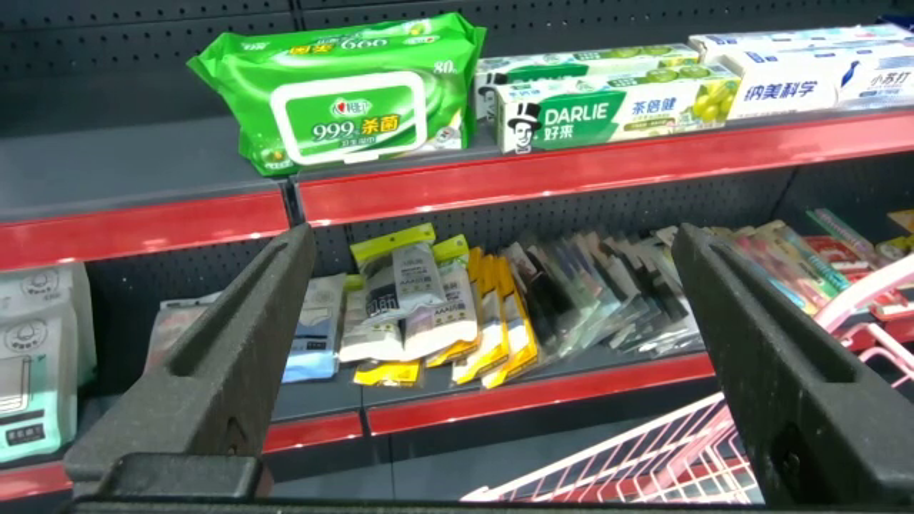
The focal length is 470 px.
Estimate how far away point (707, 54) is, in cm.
49.8
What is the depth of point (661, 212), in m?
0.98
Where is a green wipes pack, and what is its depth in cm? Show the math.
Position in the image: (343, 93)
Endpoints: (334, 29), (346, 163)
Size in the image = sqrt((346 - 334)**2 + (163 - 29)**2) = 135 px
True size ~ 11.0 cm
Depth = focal length * true size / size in the image = 470 * 11.0 / 135 = 38.3 cm
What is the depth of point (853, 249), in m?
0.98
